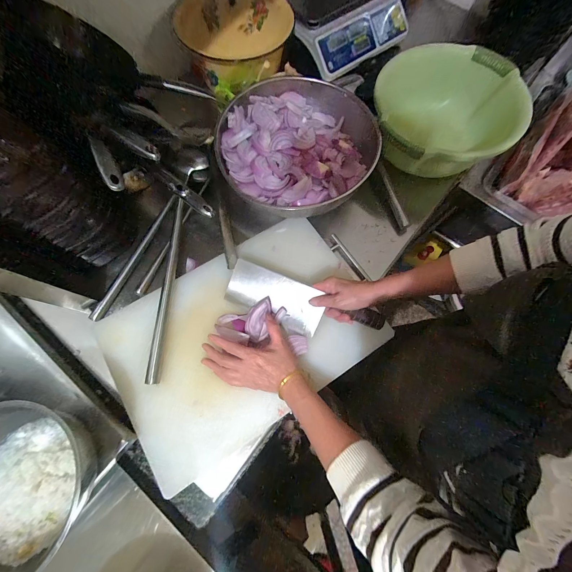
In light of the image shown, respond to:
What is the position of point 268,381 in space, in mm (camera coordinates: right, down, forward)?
(-29, 156, 410)

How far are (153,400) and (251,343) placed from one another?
0.620 feet

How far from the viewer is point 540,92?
725 mm

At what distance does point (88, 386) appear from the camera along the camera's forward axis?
438 mm

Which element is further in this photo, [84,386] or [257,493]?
[257,493]

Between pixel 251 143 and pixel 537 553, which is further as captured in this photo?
pixel 251 143

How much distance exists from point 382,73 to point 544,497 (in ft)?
2.63

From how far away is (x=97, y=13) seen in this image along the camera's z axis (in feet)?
1.67

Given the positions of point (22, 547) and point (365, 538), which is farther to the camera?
point (22, 547)

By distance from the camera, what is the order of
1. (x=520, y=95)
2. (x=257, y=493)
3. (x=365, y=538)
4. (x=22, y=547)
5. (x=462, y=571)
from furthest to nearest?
(x=257, y=493), (x=520, y=95), (x=22, y=547), (x=365, y=538), (x=462, y=571)

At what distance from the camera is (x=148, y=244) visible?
1.740ft

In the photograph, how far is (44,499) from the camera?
0.34m

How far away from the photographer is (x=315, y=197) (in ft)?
1.61

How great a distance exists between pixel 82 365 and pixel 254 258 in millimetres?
379

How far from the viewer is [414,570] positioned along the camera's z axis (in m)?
0.21

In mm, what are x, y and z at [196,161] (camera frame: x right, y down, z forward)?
(-194, -270, 543)

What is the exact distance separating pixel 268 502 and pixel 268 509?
17 millimetres

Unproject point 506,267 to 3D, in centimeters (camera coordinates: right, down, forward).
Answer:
(29.4, -2.5, 33.3)

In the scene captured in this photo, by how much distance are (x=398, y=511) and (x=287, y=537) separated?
0.66 m

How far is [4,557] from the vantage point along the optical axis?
1.045ft

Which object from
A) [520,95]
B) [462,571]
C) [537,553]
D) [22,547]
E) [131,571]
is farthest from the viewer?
[520,95]

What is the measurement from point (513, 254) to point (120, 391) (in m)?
0.64

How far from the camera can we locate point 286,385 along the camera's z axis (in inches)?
15.72
